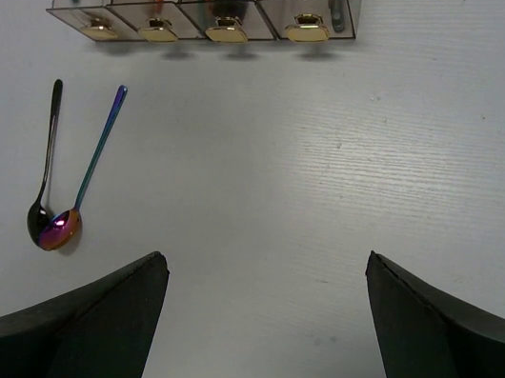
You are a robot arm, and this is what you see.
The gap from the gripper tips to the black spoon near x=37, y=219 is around 41.4 cm.
